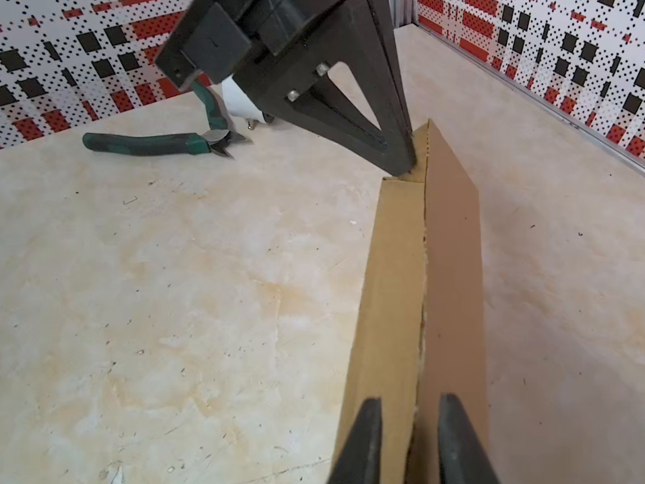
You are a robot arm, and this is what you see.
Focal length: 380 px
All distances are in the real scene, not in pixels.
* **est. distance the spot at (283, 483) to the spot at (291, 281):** 14.4 cm
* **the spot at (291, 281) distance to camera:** 36.0 cm
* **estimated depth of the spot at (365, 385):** 11.2 cm
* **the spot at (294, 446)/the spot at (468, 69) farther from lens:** the spot at (468, 69)
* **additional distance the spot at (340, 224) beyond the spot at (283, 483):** 12.0 cm
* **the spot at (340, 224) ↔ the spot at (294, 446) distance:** 18.7 cm
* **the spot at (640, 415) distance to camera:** 24.3 cm
